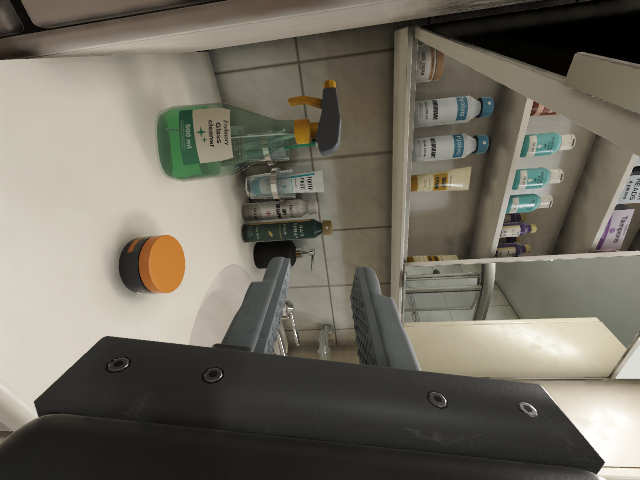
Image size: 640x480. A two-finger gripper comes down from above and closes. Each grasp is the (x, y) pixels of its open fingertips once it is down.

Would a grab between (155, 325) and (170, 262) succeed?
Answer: No

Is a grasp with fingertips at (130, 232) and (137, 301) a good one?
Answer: Yes

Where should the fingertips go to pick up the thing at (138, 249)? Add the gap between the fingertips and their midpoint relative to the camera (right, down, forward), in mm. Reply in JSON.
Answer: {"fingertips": [[144, 229], [146, 301]], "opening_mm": 90, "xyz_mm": [-218, 31, 370]}

